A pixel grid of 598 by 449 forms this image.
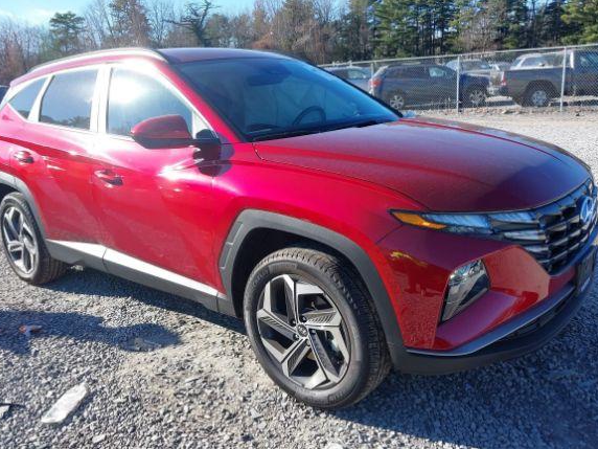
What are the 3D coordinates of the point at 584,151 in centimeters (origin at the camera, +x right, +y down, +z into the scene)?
(462, -118, 903)

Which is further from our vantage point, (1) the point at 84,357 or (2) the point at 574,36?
(2) the point at 574,36

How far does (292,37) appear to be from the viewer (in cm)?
5069

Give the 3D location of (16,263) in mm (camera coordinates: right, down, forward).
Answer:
(-2449, 335, 4698)

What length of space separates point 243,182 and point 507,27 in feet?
167

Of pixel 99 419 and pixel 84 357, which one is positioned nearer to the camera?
pixel 99 419

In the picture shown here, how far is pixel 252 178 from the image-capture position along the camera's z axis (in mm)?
2696

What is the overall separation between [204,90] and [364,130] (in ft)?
3.12

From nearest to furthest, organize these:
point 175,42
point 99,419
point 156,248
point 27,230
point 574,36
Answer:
point 99,419
point 156,248
point 27,230
point 175,42
point 574,36

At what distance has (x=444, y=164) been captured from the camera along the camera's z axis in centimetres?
254

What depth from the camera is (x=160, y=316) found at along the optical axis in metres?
3.87

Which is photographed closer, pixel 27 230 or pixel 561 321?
pixel 561 321

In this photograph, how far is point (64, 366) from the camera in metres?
3.26

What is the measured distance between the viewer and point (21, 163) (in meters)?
4.18

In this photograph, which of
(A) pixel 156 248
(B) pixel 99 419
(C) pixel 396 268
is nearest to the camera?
(C) pixel 396 268

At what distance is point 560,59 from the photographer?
15.5 m

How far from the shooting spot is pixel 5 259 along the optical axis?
18.0ft

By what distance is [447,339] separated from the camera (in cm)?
227

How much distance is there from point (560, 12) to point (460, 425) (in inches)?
2042

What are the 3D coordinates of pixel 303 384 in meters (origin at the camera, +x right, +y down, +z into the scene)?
(0.02, 0.80, 2.74)

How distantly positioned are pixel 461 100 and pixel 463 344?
53.9 feet

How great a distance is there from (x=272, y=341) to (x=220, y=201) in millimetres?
775

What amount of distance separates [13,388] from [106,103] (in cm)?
186
